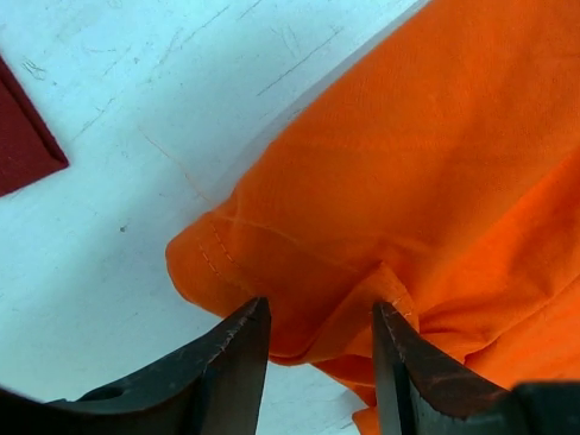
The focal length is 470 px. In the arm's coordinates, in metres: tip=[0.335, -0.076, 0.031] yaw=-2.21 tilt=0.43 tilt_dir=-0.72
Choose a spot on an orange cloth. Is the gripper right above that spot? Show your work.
Orange cloth: at (509, 176)
Going straight down, the gripper lands at: (319, 300)
Error right in the image ~ 0.057 m
Error up in the image ~ 0.042 m
Image right, in the arm's axes = (cos(yaw), sin(yaw)) = (cos(-2.21), sin(-2.21)) = (-0.597, -0.803)
Image up, in the arm's axes = (-sin(yaw), cos(yaw)) = (0.803, -0.597)
Move = error right * image right + error up * image up = 0.057 * (-0.597, -0.803) + 0.042 * (0.803, -0.597) = (0.000, -0.071) m
Target = tip + move = (0.335, -0.076) + (0.000, -0.071) = (0.335, -0.147) m
Length of the move = sqrt(0.000**2 + (-0.071)**2) = 0.071 m
Lined up (within 0.02 m)? 0.071 >= 0.02, so no
